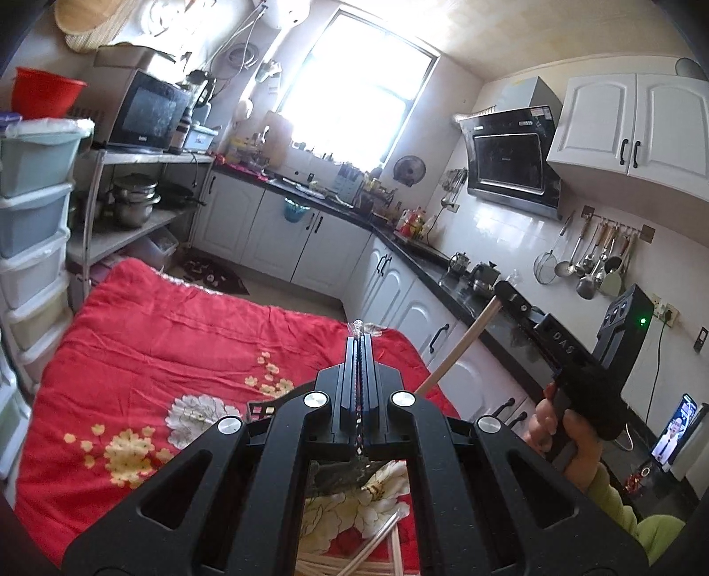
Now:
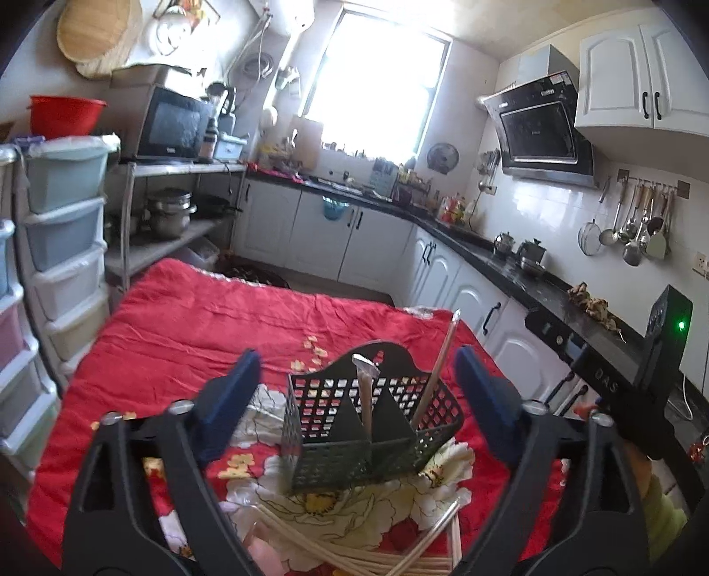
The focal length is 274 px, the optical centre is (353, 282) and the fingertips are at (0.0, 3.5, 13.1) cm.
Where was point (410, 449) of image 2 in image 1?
[353, 468]
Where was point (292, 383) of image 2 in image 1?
[250, 409]
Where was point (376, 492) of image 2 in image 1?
[324, 503]
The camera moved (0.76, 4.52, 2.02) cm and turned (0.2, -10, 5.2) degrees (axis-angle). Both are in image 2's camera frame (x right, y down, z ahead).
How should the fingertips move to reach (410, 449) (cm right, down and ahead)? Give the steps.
In image 1: (353, 468)
Lens distortion: too large to triangulate
Depth by eye ≈ 23.9 cm
Right of the camera ≈ 5.8 cm
Down from the camera ≈ 17.1 cm
Offset = (right, down, depth) − fingertips = (5.8, 17.1, 23.9) − (0.0, 3.5, 13.1) = (5.8, 13.6, 10.8) cm
Between the fingers? no
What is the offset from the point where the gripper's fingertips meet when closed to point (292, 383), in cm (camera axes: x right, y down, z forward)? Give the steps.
In image 1: (250, 409)
Lens distortion: too large to triangulate
Depth by eye ≈ 23.2 cm
Right of the camera ≈ -5.5 cm
Down from the camera ≈ 9.2 cm
Offset = (right, down, depth) − fingertips = (-5.5, 9.2, 23.2) − (0.0, 3.5, 13.1) = (-5.5, 5.7, 10.1) cm
Between the fingers? no
